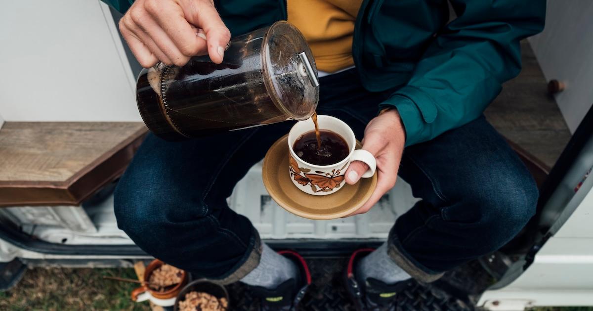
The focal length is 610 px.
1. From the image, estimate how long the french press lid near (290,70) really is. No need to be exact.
11 centimetres
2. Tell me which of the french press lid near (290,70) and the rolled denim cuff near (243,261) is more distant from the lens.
The rolled denim cuff
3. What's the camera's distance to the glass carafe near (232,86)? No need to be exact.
64 centimetres
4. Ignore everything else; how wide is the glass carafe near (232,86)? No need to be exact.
9 centimetres
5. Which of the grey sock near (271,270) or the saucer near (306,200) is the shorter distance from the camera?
The saucer
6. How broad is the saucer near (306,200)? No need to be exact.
13 centimetres
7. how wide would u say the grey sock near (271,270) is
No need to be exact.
8 centimetres
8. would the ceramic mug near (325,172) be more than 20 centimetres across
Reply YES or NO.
NO
